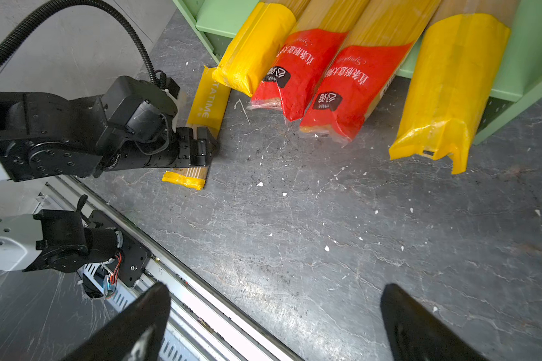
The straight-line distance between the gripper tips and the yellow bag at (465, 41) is 28.7 cm.
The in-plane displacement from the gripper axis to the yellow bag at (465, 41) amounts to 19.0 cm right and 9.7 cm up.
